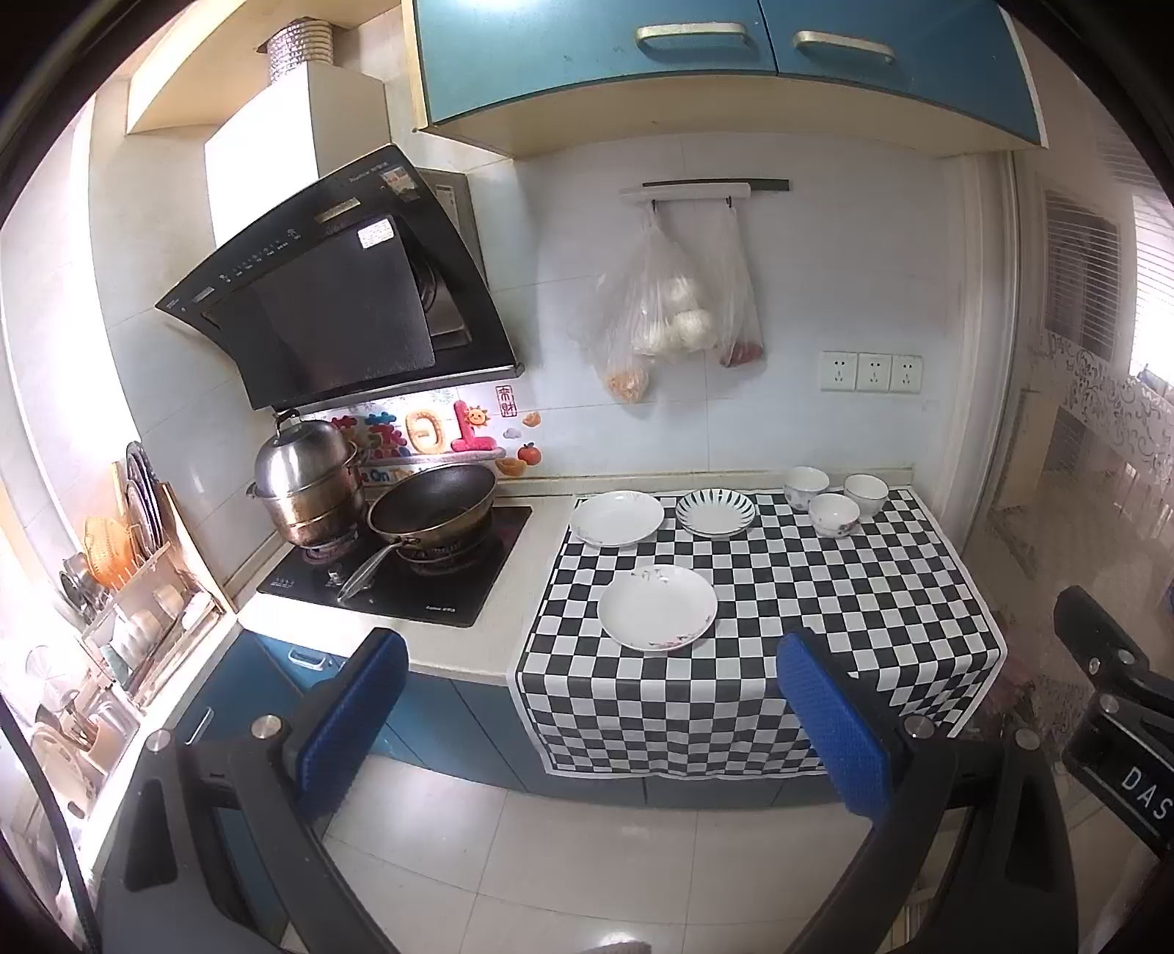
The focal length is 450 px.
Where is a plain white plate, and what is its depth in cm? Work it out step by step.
Position in the image: (617, 518)
Edge pixels: (569, 522), (664, 517)
Size in the image = √((664 − 569)² + (522 − 517)²) = 95 px
Real size ≈ 22.2 cm
Distance = focal length × real size / size in the image = 450 × 22.2 / 95 = 105.2 cm
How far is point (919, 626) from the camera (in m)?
0.63
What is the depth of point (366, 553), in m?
1.08
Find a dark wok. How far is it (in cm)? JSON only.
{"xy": [434, 503], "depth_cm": 107.1}
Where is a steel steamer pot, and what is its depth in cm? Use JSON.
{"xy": [309, 481], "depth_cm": 95.1}
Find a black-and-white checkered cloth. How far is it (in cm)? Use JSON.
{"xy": [844, 602], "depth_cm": 72.4}
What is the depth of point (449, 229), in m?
0.65
